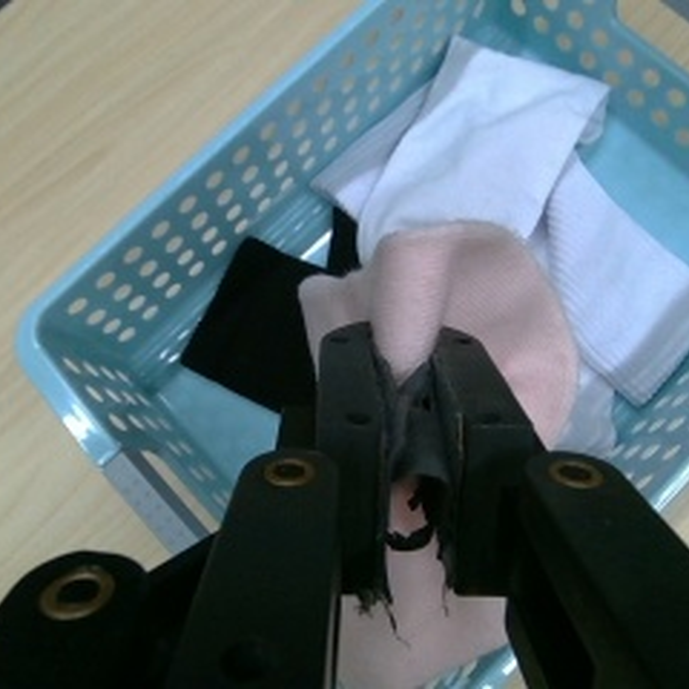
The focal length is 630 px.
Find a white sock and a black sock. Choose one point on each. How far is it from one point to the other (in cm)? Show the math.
White sock: at (515, 150), depth ≈ 29.0 cm
Black sock: at (256, 322), depth ≈ 30.2 cm
Gap across the image ≈ 14.6 cm
Depth gap = 30.2 − 29.0 = 1.2 cm
Distance = √(gap across the image² + depth gap²) = √(14.6² + 1.2²) = 14.6 cm
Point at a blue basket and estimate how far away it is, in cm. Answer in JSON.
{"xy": [78, 383], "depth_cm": 23.6}
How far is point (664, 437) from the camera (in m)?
0.24
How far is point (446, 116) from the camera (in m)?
0.30
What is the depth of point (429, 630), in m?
0.11
